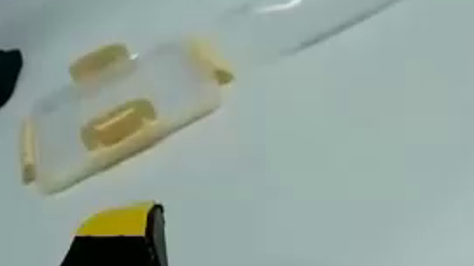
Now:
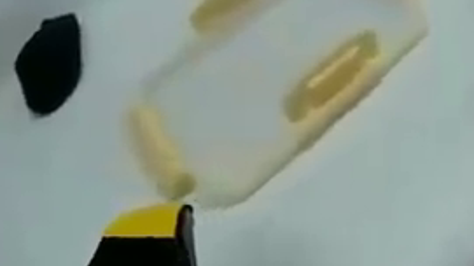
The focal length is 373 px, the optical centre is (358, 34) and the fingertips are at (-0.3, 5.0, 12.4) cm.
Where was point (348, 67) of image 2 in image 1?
[126, 123]
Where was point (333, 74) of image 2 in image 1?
[114, 125]
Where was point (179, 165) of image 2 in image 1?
[32, 160]
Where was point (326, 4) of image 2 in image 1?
[162, 78]
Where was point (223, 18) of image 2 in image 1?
[92, 74]
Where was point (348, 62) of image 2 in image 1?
[125, 119]
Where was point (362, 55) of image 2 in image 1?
[140, 116]
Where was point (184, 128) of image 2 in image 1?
[48, 141]
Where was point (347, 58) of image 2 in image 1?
[124, 116]
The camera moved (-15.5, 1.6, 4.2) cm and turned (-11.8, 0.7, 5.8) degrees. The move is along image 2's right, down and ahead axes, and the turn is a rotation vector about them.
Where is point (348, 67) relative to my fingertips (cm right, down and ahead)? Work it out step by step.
In image 1: (126, 123)
Lens distortion: too large to triangulate
Estimated depth ≈ 18.4 cm
Right of the camera = (x − centre x) × depth ÷ focal length = (348 − 358) × 18.4 ÷ 373 = -0.5 cm
Down from the camera = (y − centre y) × depth ÷ focal length = (67 − 34) × 18.4 ÷ 373 = 1.6 cm
Offset = (right, down, depth) − fingertips = (-0.5, 1.6, 18.4) − (-0.3, 5.0, 12.4) = (-0.2, -3.4, 6.0) cm
Between the fingers? no
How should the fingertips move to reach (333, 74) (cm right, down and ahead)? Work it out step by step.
In image 1: (114, 125)
Lens distortion: too large to triangulate
Estimated depth ≈ 17.6 cm
Right of the camera = (x − centre x) × depth ÷ focal length = (333 − 358) × 17.6 ÷ 373 = -1.2 cm
Down from the camera = (y − centre y) × depth ÷ focal length = (74 − 34) × 17.6 ÷ 373 = 1.9 cm
Offset = (right, down, depth) − fingertips = (-1.2, 1.9, 17.6) − (-0.3, 5.0, 12.4) = (-0.9, -3.1, 5.2) cm
Between the fingers? no
